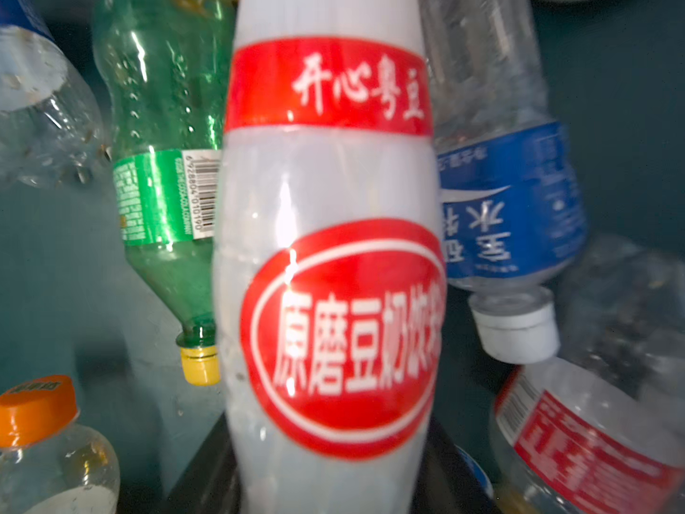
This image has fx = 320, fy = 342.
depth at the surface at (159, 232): 4.4 in
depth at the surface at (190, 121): 4.4 in
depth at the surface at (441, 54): 4.5 in
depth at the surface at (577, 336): 5.7 in
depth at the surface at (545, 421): 5.9 in
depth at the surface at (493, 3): 4.3 in
